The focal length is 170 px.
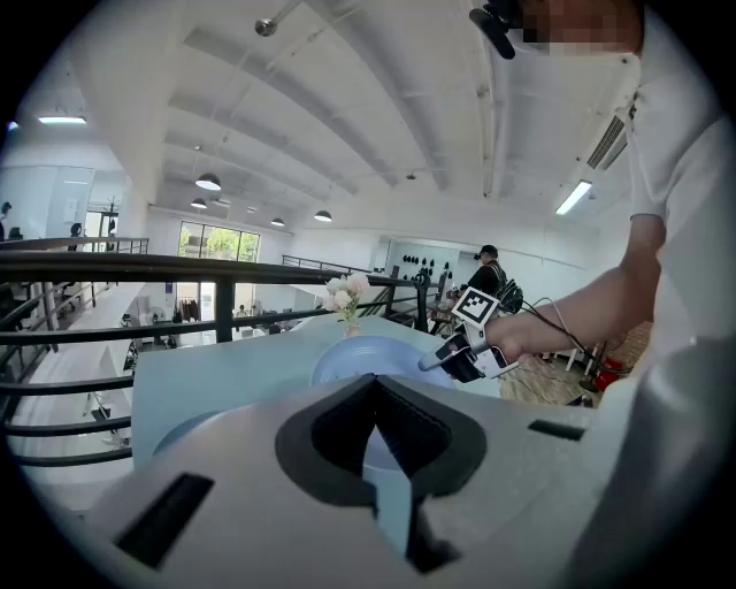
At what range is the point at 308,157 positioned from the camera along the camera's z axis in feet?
12.04

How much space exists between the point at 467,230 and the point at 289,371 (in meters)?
4.67

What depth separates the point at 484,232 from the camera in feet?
12.14

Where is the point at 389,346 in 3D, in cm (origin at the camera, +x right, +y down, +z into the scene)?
(3.8, 12.3, 35.8)

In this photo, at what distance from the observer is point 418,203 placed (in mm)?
4457

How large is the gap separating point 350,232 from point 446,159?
3484 mm

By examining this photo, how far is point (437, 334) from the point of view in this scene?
6.374 ft

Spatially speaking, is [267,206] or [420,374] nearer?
[420,374]

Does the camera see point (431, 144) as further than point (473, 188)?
No

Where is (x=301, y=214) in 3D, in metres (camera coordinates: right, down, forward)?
(-2.804, -3.024, 6.425)

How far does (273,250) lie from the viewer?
5924 mm

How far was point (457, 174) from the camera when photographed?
340.3 cm

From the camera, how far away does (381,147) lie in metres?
3.21

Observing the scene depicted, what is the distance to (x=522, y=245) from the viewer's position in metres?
3.25

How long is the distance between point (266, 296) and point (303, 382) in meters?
6.88

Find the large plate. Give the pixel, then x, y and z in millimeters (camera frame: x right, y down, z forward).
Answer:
[369,354], at (-3, 132, 335)

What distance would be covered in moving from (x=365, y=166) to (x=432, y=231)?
247.4 cm

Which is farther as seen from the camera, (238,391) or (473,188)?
(473,188)
